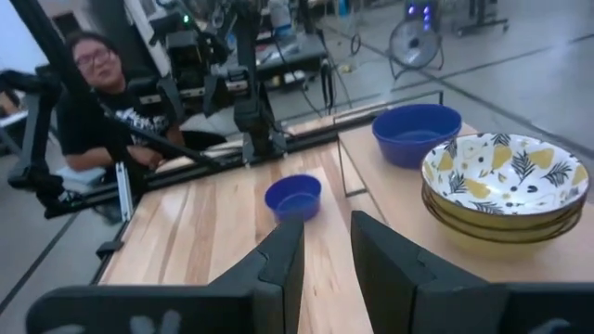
forward distance from fingertips along the approach axis to the patterned bowl located at <506, 181>	182 mm
the patterned bowl located at <506, 181> left or right of hand	Right
remaining end effector advance to the blue mini bowl located at <413, 126>	378 mm
lateral correction for the blue mini bowl located at <413, 126>	Right
